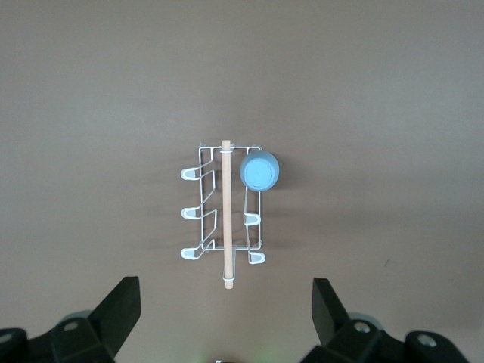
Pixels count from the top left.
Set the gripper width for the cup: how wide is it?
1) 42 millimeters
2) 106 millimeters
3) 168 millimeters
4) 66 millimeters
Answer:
4
